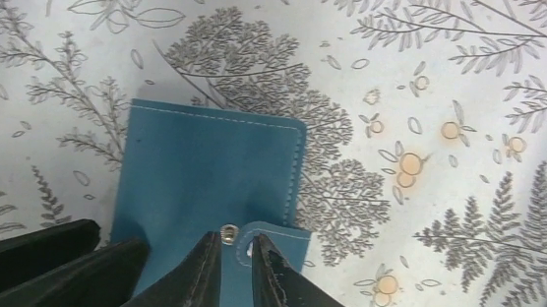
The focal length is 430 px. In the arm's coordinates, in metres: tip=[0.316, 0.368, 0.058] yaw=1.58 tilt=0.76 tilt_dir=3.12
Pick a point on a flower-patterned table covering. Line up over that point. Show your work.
Flower-patterned table covering: pixel (453, 59)
Going straight down, the gripper lands at: (234, 226)
Gap right in the picture ~ 0.101 m
Gap up in the picture ~ 0.072 m
Picture right, in the arm's axes = (cos(yaw), sin(yaw)) = (cos(1.58), sin(1.58)) = (-0.009, 1.000)
Picture up, in the arm's axes = (-sin(yaw), cos(yaw)) = (-1.000, -0.009)
Move = gap right * picture right + gap up * picture up = 0.101 * (-0.009, 1.000) + 0.072 * (-1.000, -0.009) = (-0.073, 0.100) m
Goal = tip + move = (0.316, 0.368) + (-0.073, 0.100) = (0.243, 0.468) m
Distance to move = sqrt((-0.073)**2 + 0.100**2) = 0.124 m
Lined up to begin with (within 0.02 m)? 0.124 >= 0.02, so no
